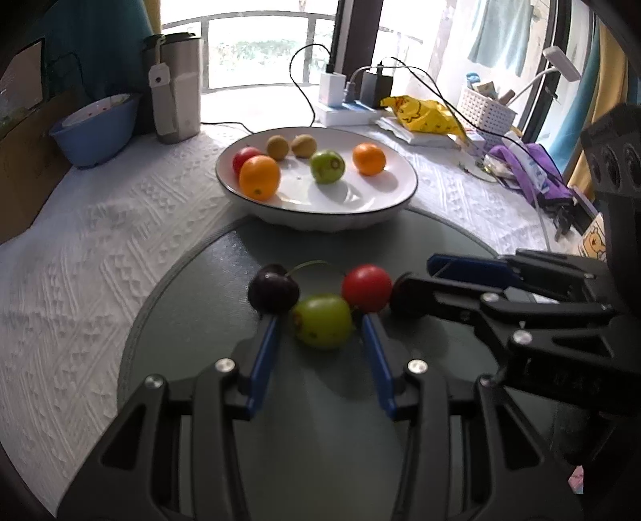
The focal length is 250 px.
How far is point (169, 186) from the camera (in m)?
0.21
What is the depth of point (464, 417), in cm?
6.1
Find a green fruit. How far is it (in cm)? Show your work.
Pixel: (321, 317)
Edge pixels: (295, 326), (351, 317)
Span in pixels = √((351 − 295)² + (326 − 317)²) = 57 px
Real span ≈ 2.7 cm
Depth = focal length × real span ÷ span in pixels = 250 × 2.7 ÷ 57 = 11.8 cm
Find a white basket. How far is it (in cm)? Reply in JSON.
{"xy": [486, 113], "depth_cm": 31.1}
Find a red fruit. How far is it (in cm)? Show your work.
Pixel: (365, 290)
Edge pixels: (345, 276), (389, 298)
Span in pixels = √((389 − 345)² + (298 − 276)²) = 49 px
Real span ≈ 2.6 cm
Depth = focal length × real span ÷ span in pixels = 250 × 2.6 ÷ 49 = 13.3 cm
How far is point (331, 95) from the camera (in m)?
0.33
